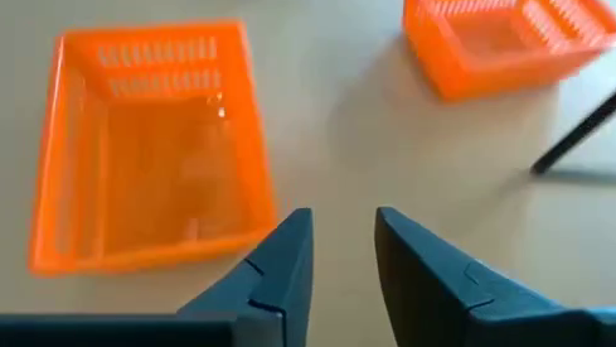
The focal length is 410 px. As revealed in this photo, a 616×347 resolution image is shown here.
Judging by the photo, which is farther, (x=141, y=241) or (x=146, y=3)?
(x=146, y=3)

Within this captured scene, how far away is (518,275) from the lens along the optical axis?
267mm

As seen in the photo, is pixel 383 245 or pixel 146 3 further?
pixel 146 3

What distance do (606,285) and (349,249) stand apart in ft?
0.577

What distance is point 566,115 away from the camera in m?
0.334

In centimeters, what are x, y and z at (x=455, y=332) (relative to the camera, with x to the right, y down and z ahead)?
(2.3, 2.5, 6.4)

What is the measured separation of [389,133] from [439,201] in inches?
2.47

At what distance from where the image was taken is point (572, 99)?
0.344m

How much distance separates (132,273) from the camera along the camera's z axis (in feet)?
0.806

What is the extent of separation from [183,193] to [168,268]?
0.160ft

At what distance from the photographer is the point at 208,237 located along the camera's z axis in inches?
10.18

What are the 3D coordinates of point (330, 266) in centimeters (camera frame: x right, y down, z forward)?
(1.4, 5.8, 25.8)

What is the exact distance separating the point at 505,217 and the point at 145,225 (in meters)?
0.243

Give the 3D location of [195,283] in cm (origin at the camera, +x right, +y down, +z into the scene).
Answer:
(-6.7, 6.5, 24.6)

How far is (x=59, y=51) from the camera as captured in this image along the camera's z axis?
0.241 meters

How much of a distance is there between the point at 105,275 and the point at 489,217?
0.252m

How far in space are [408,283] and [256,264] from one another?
0.031 metres

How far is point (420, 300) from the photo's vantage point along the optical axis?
77mm

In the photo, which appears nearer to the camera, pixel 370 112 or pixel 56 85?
pixel 56 85

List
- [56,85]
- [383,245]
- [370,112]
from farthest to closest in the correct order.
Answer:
[370,112]
[56,85]
[383,245]

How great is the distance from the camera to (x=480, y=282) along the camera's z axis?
68mm

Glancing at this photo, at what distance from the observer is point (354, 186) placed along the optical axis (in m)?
0.286

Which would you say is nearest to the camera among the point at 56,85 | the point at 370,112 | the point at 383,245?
the point at 383,245
